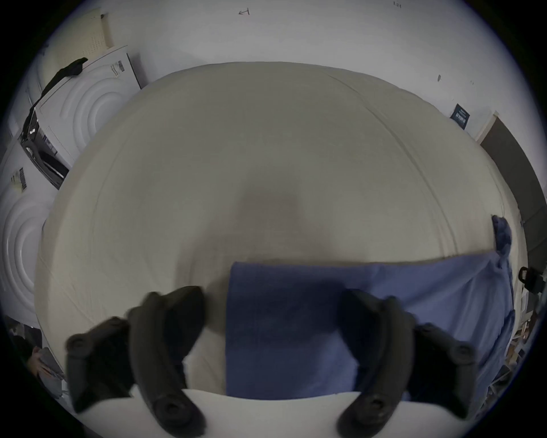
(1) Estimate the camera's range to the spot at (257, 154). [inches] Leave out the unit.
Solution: 6.0
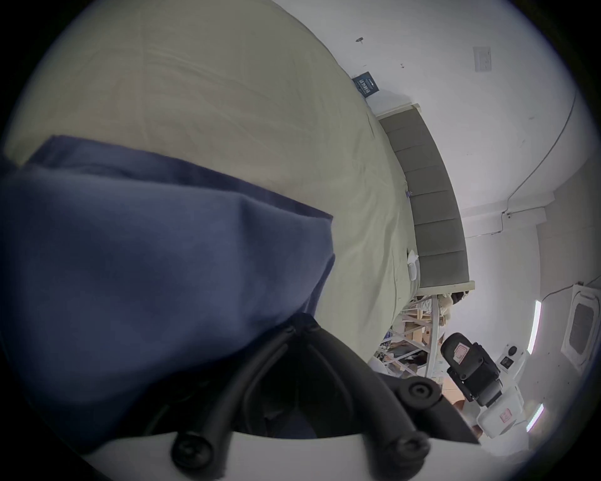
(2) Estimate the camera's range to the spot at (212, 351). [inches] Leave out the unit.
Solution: 2.6
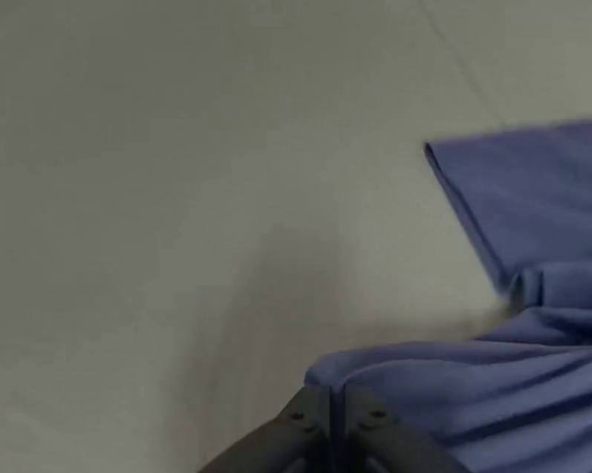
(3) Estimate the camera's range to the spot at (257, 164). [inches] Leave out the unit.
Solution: 10.3
